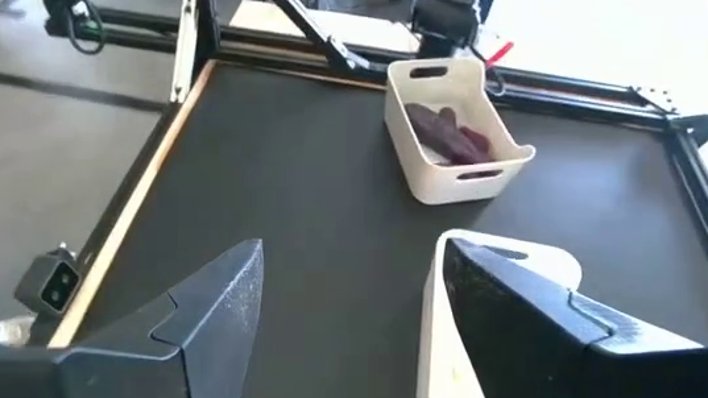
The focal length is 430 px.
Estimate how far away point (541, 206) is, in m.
0.56
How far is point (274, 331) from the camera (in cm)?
44.3
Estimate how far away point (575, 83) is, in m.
0.70
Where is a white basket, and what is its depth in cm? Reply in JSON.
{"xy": [450, 85], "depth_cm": 64.1}
